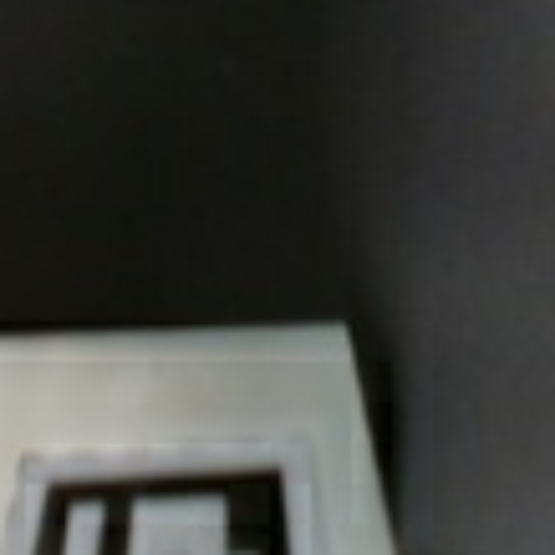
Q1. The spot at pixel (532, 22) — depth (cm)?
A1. From where the picture was taken, the spot at pixel (532, 22) is about 8.0cm away.

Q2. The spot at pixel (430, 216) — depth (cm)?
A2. From where the picture was taken, the spot at pixel (430, 216) is about 8.4cm away.

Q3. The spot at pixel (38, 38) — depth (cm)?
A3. From where the picture was taken, the spot at pixel (38, 38) is about 7.9cm away.

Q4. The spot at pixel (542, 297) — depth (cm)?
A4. From where the picture was taken, the spot at pixel (542, 297) is about 8.7cm away.

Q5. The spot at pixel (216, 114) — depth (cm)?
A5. From where the picture was taken, the spot at pixel (216, 114) is about 8.1cm away.

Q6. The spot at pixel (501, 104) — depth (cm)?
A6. From where the picture was taken, the spot at pixel (501, 104) is about 8.2cm away.

